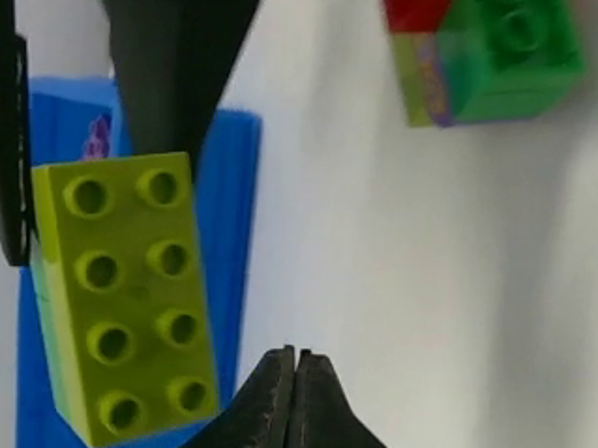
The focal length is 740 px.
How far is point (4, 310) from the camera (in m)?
0.683
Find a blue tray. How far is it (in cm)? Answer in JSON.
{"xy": [224, 222], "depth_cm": 41.7}
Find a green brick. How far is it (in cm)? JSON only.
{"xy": [507, 34], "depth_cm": 21.0}
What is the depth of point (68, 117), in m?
0.524
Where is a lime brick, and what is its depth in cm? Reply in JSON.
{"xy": [120, 297], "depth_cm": 15.9}
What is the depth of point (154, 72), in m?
0.185
